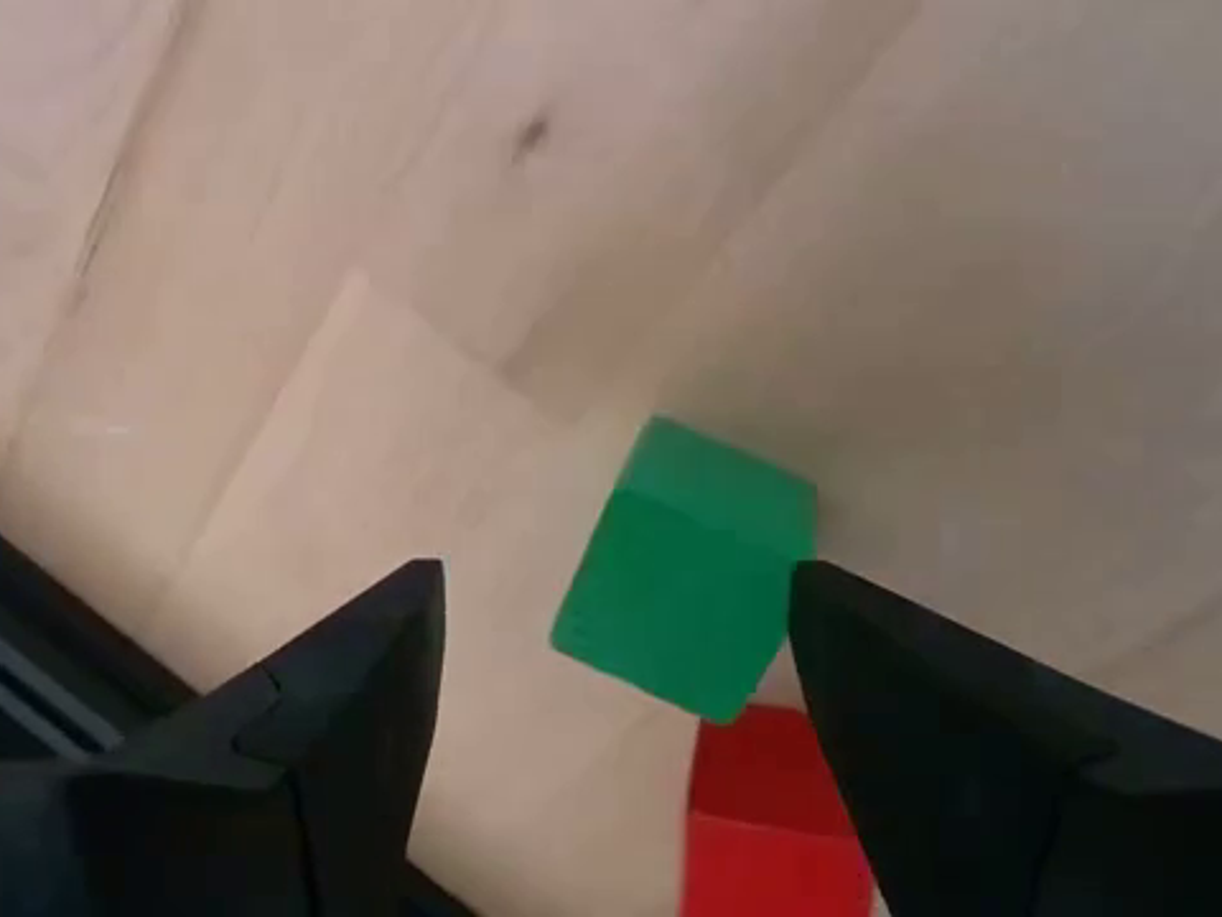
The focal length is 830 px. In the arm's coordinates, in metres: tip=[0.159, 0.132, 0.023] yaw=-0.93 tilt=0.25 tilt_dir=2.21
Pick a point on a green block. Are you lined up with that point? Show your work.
Green block: pixel (670, 620)
Spot straight below the gripper: (620, 593)
Gap right in the image ≈ 0.008 m
Gap up in the image ≈ -0.003 m
Image right, in the arm's axes = (cos(yaw), sin(yaw)) = (cos(-0.93), sin(-0.93)) = (0.598, -0.802)
Image up, in the arm's axes = (-sin(yaw), cos(yaw)) = (0.802, 0.598)
Move = gap right * image right + gap up * image up = 0.008 * (0.598, -0.802) + (-0.003) * (0.802, 0.598) = (0.002, -0.008) m
New position = tip + move = (0.159, 0.132) + (0.002, -0.008) = (0.161, 0.124) m
Length of the move = sqrt(0.002^2 + (-0.008)^2) = 0.008 m
Lined up (within 0.02 m)? 0.008 < 0.02, so yes
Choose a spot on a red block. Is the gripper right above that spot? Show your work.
Red block: pixel (772, 844)
Spot straight below the gripper: (620, 593)
Gap right in the image ≈ 0.024 m
Gap up in the image ≈ -0.038 m
Image right, in the arm's axes = (cos(yaw), sin(yaw)) = (cos(-0.93), sin(-0.93)) = (0.598, -0.802)
Image up, in the arm's axes = (-sin(yaw), cos(yaw)) = (0.802, 0.598)
Move = gap right * image right + gap up * image up = 0.024 * (0.598, -0.802) + (-0.038) * (0.802, 0.598) = (-0.016, -0.042) m
New position = tip + move = (0.159, 0.132) + (-0.016, -0.042) = (0.143, 0.090) m
Length of the move = sqrt((-0.016)^2 + (-0.042)^2) = 0.045 m
Lined up (within 0.02 m)? 0.045 >= 0.02, so no
